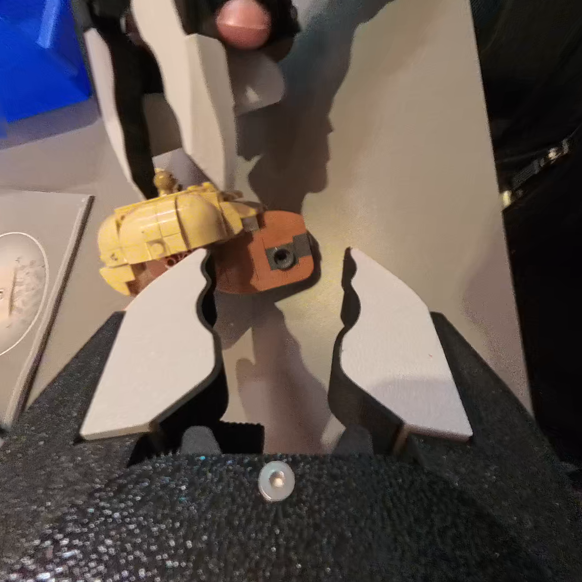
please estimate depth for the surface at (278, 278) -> 15.8 cm
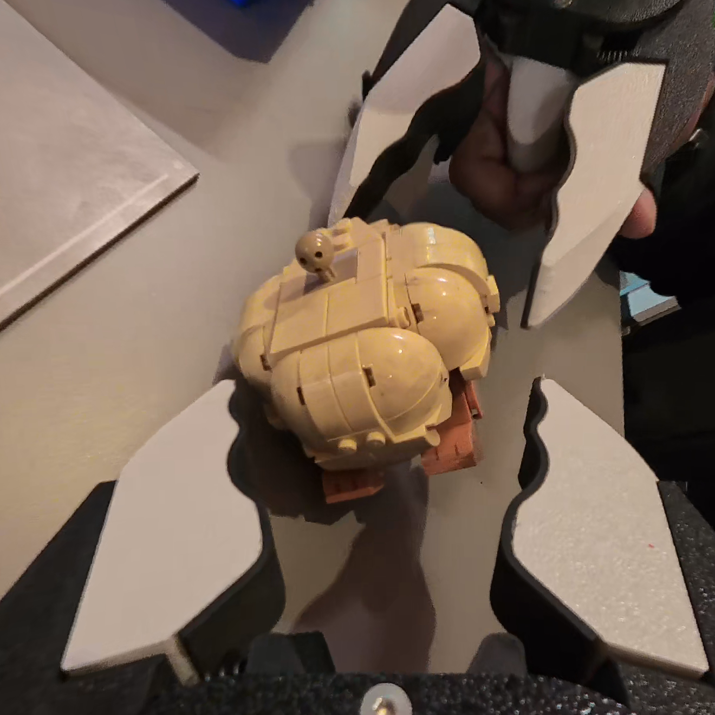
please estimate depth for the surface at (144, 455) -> 9.4 cm
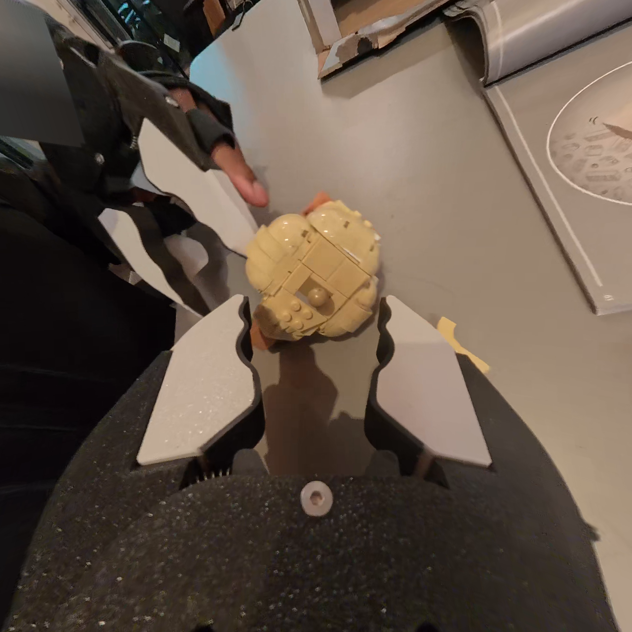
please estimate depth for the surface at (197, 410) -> 7.0 cm
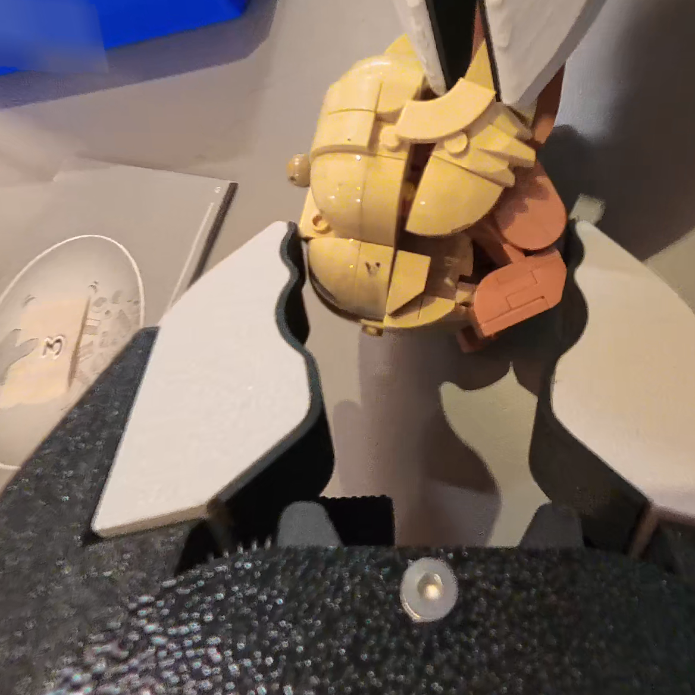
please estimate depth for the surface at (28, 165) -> 31.0 cm
